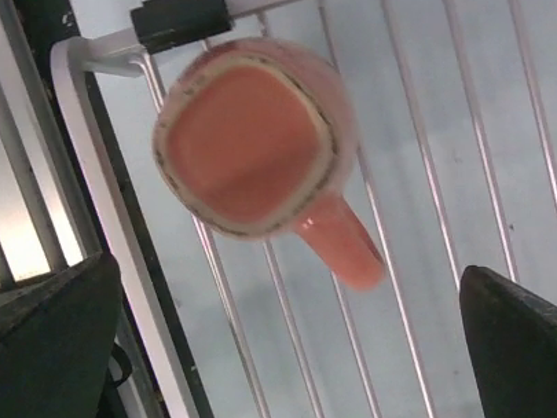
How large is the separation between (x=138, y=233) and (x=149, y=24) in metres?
0.137

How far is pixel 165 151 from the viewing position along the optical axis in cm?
14.9

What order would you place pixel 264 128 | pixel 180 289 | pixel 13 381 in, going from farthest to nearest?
pixel 180 289 > pixel 264 128 > pixel 13 381

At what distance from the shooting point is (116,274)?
0.156m

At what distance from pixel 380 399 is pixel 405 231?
0.089m

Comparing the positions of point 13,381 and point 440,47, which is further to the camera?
point 440,47

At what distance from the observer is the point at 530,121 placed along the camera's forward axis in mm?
273

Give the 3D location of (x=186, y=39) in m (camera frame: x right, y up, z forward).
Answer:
(-0.030, 0.056, 0.197)

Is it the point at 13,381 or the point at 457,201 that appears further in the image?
the point at 457,201

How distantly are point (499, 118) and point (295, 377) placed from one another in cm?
16.3

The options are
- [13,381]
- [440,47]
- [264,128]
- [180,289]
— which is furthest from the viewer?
[180,289]

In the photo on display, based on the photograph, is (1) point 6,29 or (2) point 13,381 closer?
(2) point 13,381

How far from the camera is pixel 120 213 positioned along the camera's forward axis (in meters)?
0.196

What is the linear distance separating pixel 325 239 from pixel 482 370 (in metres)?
0.058

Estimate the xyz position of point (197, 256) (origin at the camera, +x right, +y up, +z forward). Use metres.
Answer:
(-0.040, -0.024, 0.296)

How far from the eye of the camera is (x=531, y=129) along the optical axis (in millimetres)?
274

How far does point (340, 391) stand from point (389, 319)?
0.046 m

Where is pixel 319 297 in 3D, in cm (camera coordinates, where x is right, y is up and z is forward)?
(2.1, -4.4, 29.5)

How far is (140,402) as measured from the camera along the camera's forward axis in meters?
0.313

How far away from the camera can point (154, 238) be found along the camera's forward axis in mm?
295

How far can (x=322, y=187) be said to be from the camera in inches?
5.96

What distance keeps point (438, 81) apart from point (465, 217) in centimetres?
6.6

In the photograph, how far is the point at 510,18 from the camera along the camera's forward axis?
26.5 cm
